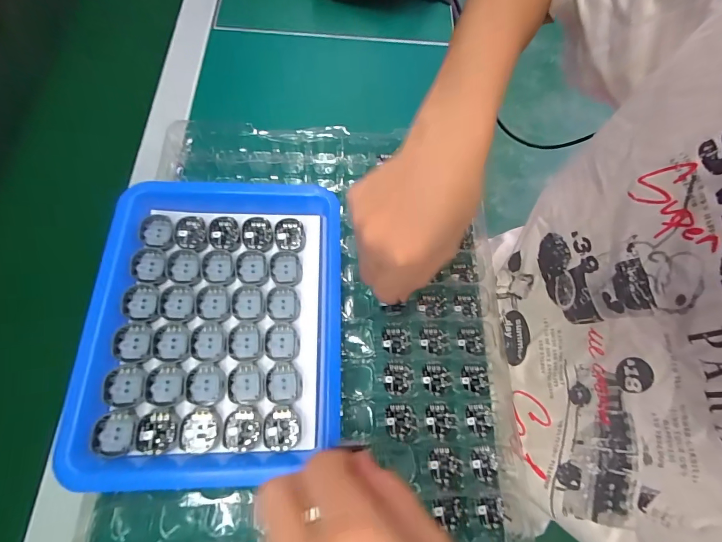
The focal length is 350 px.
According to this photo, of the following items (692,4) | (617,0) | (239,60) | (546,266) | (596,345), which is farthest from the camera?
(239,60)

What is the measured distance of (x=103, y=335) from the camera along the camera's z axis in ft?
0.795

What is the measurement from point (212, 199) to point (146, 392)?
0.499ft

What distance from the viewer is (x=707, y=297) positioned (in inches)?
8.17

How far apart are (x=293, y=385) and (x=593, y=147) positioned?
28.9 cm

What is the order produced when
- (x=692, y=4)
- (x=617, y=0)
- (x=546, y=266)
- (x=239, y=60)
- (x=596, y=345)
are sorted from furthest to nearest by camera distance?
(x=239, y=60), (x=546, y=266), (x=596, y=345), (x=617, y=0), (x=692, y=4)

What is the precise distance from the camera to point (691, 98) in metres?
0.212

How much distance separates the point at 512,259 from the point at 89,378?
373mm

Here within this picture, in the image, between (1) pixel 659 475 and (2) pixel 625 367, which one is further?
(2) pixel 625 367

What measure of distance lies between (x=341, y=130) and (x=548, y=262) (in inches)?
9.19

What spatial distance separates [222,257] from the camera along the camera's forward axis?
28.0 cm

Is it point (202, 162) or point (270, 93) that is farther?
point (270, 93)

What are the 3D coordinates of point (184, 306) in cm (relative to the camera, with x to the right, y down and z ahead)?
(-13.2, 2.7, 26.4)

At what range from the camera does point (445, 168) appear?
0.203 m

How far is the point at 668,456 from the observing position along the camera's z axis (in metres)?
0.224

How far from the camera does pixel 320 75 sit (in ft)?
1.444

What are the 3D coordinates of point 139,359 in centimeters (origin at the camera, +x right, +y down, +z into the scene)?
(-15.6, 6.2, 24.6)

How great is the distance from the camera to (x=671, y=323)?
0.782 feet

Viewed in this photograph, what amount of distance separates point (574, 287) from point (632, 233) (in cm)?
6.7

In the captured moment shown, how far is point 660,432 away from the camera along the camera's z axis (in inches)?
9.18

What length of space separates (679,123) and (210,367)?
1.140 ft

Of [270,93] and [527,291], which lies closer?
[527,291]

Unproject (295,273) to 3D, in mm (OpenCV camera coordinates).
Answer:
(-53, 2, 280)
